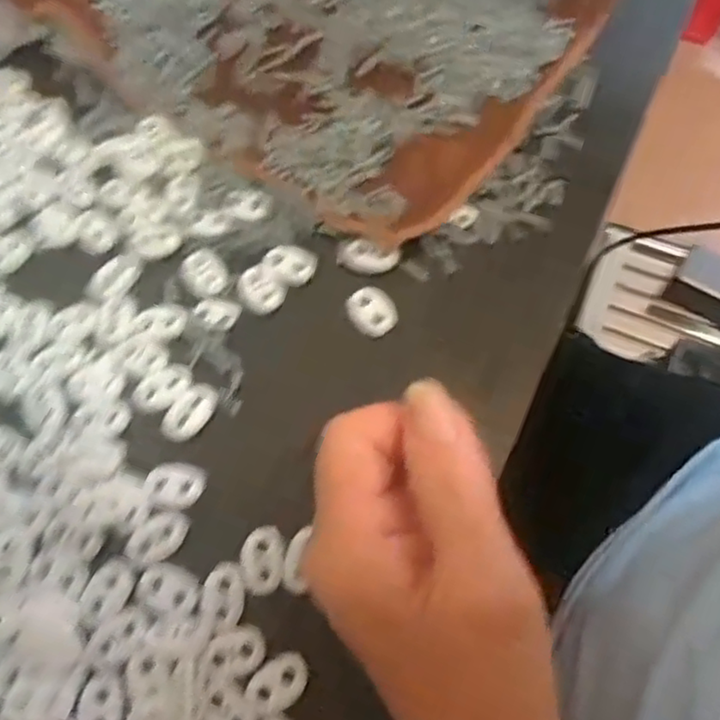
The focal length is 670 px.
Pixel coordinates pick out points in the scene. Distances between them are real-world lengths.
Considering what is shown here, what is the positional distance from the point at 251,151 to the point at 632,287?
1.974 ft

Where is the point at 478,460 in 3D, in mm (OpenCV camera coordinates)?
(34, 29, 193)

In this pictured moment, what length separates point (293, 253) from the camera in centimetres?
29.8

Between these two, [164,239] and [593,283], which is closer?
[164,239]

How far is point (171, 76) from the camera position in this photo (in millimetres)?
335

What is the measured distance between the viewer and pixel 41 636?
0.777 feet

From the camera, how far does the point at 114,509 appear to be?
0.256m

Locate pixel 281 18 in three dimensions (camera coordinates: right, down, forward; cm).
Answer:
(-4.2, -18.1, 35.6)

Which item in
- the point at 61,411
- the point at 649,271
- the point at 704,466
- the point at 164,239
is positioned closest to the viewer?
the point at 61,411

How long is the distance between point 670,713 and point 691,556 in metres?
0.075

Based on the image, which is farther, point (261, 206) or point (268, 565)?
point (261, 206)

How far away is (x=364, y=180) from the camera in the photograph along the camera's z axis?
313 mm

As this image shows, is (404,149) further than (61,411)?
Yes

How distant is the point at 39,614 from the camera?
242 millimetres

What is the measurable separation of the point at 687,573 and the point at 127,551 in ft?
0.779

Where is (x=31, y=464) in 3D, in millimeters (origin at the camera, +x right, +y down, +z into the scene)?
(-130, 41, 266)

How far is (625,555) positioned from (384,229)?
20.2cm

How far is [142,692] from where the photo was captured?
232 mm

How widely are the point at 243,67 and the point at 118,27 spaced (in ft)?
0.219

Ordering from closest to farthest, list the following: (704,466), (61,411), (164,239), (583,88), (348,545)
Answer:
(348,545)
(61,411)
(164,239)
(583,88)
(704,466)

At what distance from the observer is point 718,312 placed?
76.4cm

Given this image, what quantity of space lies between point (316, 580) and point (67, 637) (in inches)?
4.22

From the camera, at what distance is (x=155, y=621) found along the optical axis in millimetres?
244
